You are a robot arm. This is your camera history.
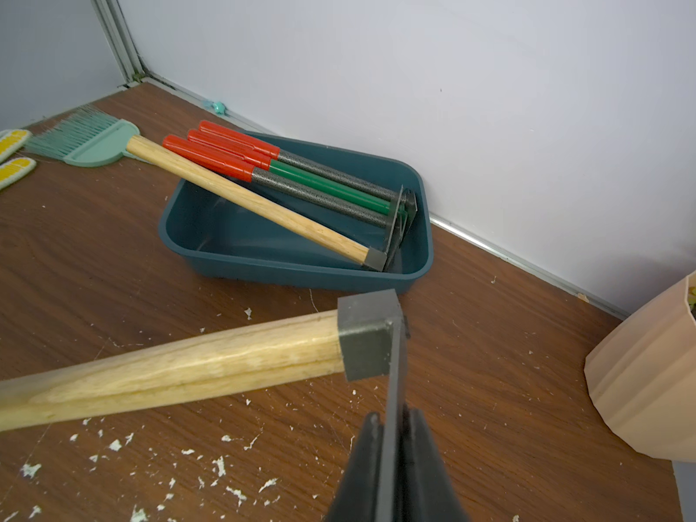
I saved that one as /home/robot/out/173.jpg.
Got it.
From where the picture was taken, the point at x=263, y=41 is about 0.525 m away.
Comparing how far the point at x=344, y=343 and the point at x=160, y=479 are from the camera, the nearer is the point at x=344, y=343.
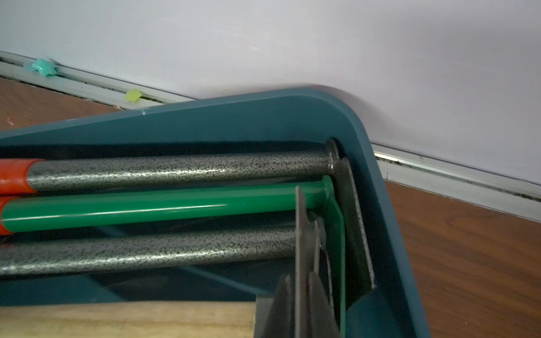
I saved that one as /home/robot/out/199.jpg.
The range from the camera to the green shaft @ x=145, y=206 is 0.167 m.
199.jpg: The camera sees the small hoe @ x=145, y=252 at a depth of 0.154 m.
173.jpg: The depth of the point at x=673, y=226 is 0.366 m.
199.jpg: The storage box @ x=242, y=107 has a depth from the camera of 0.173 m.
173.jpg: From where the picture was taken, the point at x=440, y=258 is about 0.507 m away.
